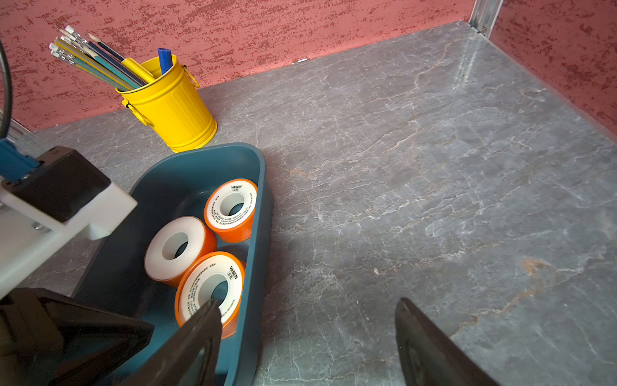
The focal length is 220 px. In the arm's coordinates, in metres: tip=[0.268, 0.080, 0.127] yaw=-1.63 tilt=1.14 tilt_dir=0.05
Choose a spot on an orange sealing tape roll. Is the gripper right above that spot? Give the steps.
Orange sealing tape roll: at (165, 266)
Spot straight below the gripper: (336, 342)
Offset right in the picture: about -0.171 m
Offset up in the picture: about 0.061 m
Picture right, in the arm's axes = (cos(yaw), sin(yaw)) = (cos(-1.63), sin(-1.63)) = (-0.059, -0.998)
Picture up, in the arm's axes = (-sin(yaw), cos(yaw)) = (0.998, -0.059)
Move = offset right * picture right + offset up * picture up = -0.171 * (-0.059, -0.998) + 0.061 * (0.998, -0.059) = (0.071, 0.167) m
Goal = tip + move = (0.268, 0.080) + (0.071, 0.167) = (0.339, 0.247) m
Length of the move = sqrt(0.071^2 + 0.167^2) = 0.181 m
Lined up (within 0.02 m)? 0.181 >= 0.02, so no
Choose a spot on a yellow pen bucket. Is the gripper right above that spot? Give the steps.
Yellow pen bucket: at (165, 103)
Spot straight below the gripper: (336, 342)
Offset right in the picture: about -0.215 m
Offset up in the picture: about 0.265 m
Picture right, in the arm's axes = (cos(yaw), sin(yaw)) = (cos(-1.63), sin(-1.63)) = (-0.059, -0.998)
Picture up, in the arm's axes = (-sin(yaw), cos(yaw)) = (0.998, -0.059)
Move = offset right * picture right + offset up * picture up = -0.215 * (-0.059, -0.998) + 0.265 * (0.998, -0.059) = (0.277, 0.199) m
Goal = tip + move = (0.268, 0.080) + (0.277, 0.199) = (0.545, 0.279) m
Length of the move = sqrt(0.277^2 + 0.199^2) = 0.341 m
Lined up (within 0.02 m)? 0.341 >= 0.02, so no
